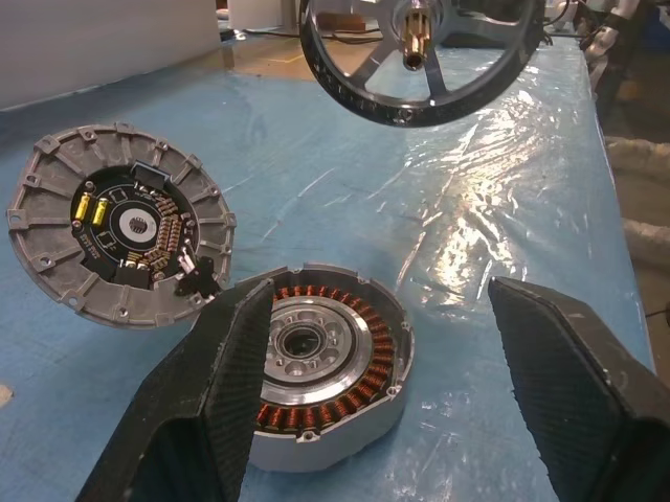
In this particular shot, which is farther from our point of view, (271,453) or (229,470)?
(271,453)

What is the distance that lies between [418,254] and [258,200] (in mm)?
140

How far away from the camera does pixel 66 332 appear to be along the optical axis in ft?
0.718

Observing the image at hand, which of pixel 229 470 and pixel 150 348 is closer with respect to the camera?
pixel 229 470

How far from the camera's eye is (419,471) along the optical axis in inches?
6.07

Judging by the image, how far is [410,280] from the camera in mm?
244

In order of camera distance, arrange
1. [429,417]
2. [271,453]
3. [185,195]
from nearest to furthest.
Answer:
[271,453], [429,417], [185,195]

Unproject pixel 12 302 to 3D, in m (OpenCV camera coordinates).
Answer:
(-0.194, 0.026, 0.239)

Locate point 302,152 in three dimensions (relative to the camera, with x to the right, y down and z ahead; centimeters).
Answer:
(-3.6, -10.6, 40.9)

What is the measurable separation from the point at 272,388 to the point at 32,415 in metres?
0.114

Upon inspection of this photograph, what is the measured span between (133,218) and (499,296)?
0.499 feet

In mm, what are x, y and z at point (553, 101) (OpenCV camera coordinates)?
(289, -211, 546)

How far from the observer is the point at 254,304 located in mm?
89

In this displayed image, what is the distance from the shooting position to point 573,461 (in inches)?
2.75

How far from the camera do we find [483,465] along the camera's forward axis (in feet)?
0.509

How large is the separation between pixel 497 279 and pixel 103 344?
200mm

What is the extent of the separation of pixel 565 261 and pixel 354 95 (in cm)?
16.9

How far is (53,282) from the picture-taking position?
0.145 metres

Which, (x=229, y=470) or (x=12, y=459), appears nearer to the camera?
(x=229, y=470)

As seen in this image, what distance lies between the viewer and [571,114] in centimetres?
50.3

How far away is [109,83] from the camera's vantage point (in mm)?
681

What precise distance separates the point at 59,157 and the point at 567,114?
1.777ft

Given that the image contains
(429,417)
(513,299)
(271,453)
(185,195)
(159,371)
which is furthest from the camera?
(185,195)
